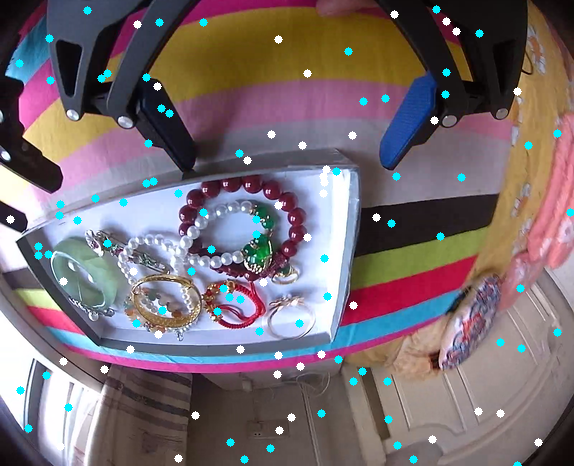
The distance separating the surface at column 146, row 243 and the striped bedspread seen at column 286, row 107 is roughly 5 inches.
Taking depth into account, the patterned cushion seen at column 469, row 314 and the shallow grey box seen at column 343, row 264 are 24 inches apart.
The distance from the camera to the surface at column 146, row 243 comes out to 5 inches.
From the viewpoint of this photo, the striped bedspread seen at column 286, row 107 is 4 inches away.
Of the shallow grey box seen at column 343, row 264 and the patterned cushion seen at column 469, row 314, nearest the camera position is the shallow grey box.
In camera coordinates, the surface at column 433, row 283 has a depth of 9 inches.
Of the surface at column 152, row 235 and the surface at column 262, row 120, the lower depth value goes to the surface at column 262, row 120.
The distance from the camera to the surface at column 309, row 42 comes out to 3 inches.
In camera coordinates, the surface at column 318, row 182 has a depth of 5 inches.
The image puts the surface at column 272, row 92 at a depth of 4 inches.
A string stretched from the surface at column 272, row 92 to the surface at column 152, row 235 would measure 5 inches.
